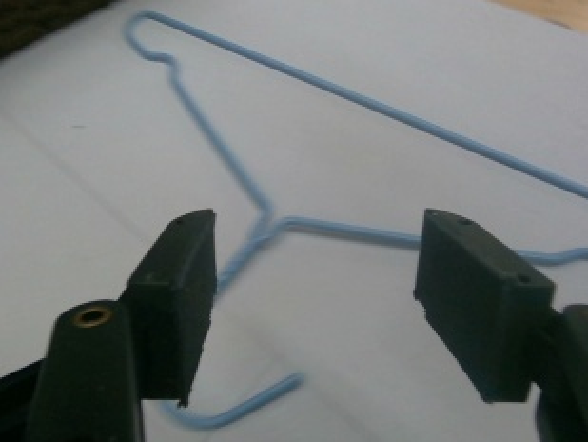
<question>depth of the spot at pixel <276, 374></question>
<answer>170 mm or so.</answer>
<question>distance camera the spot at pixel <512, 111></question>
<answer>Estimated at 249 mm.</answer>
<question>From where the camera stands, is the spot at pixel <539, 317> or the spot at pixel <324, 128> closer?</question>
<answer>The spot at pixel <539, 317>, I think.</answer>
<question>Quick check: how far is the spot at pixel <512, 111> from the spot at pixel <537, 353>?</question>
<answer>Roughly 218 mm.</answer>
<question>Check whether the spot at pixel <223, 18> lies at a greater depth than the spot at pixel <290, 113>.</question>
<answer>Yes.</answer>
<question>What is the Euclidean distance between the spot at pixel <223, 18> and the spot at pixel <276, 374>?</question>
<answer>Just about 261 mm.</answer>
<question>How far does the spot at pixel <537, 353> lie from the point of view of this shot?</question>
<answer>The camera is 70 mm from the spot at pixel <537, 353>.</answer>
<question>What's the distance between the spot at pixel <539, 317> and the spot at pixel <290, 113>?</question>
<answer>Roughly 204 mm.</answer>
